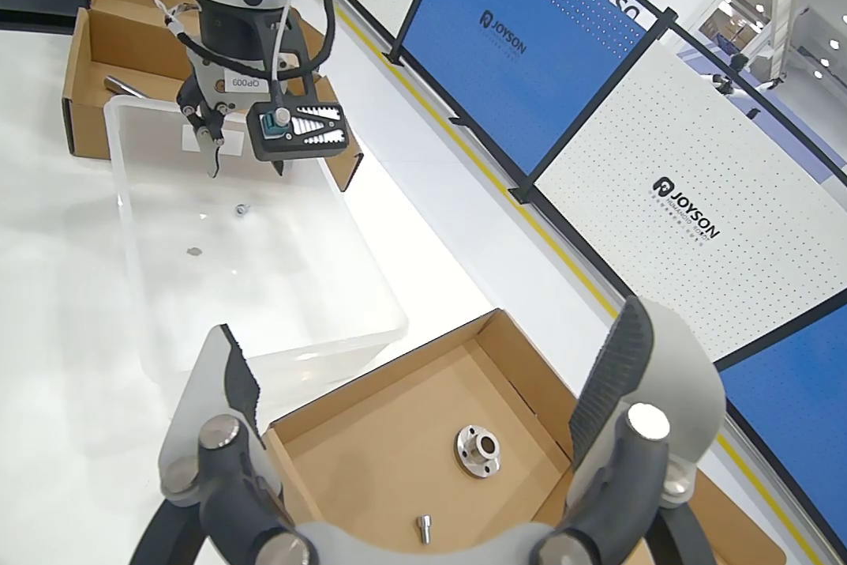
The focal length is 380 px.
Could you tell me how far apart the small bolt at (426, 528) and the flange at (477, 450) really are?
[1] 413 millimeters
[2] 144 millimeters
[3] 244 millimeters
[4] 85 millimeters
4
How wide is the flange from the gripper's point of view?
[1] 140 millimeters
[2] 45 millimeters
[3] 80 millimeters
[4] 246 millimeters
2
